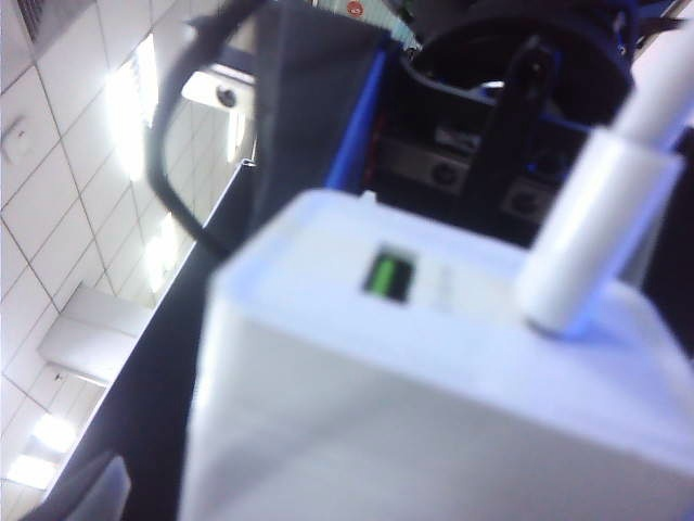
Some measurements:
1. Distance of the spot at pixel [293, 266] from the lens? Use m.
Approx. 0.044 m
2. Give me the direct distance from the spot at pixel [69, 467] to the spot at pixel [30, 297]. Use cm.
Approx. 292.3 cm
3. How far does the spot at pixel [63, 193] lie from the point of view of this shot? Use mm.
Approx. 2739 mm
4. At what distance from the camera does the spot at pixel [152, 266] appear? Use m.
Approx. 3.983 m
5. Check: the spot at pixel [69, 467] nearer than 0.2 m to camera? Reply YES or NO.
NO
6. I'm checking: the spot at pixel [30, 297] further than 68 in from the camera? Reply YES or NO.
YES
